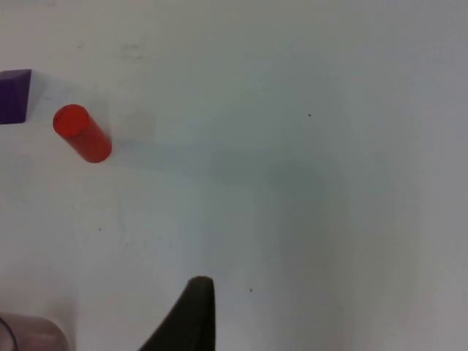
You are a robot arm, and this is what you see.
Question: the cylinder seen at (82, 133) how wide
Answer: Width-wise, the cylinder seen at (82, 133) comes in at 0.027 m.

Question: Which is more close to camera, the block seen at (14, 96) or the cylinder seen at (82, 133)?
Answer: Of the block seen at (14, 96) and the cylinder seen at (82, 133), the lower depth value goes to the cylinder.

